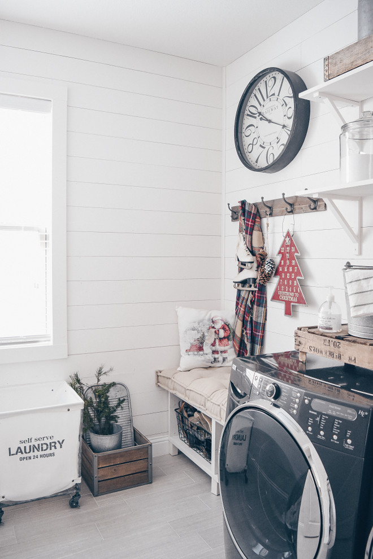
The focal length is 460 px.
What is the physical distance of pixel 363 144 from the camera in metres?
1.69

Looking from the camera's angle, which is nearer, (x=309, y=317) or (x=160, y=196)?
(x=309, y=317)

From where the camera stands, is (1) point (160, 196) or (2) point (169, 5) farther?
(1) point (160, 196)

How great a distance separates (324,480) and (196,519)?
122 cm

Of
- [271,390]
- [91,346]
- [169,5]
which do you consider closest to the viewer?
[271,390]

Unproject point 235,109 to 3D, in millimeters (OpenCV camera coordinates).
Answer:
(314, -1079, 2902)

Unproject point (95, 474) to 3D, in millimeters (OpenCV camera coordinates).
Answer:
(-478, 1020, 2395)

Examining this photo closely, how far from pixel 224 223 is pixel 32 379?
5.03ft

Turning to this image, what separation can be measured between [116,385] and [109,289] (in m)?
0.58

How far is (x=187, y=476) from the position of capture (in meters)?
2.61

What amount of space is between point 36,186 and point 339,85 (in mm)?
1657

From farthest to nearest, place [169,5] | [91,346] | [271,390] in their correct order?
1. [91,346]
2. [169,5]
3. [271,390]

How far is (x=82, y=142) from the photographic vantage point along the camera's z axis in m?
2.62

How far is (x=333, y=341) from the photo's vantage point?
1507mm

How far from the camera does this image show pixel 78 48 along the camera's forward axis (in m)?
2.58

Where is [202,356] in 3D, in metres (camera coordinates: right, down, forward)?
(0.10, 0.47, 2.80)

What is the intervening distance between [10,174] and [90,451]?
1.56m

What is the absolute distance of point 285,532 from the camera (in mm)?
1299

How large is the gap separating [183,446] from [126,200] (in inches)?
60.0

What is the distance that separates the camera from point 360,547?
1.15 m

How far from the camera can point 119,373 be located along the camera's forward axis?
109 inches

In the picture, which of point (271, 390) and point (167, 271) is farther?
point (167, 271)

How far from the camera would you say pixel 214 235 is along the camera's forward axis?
3.05 meters
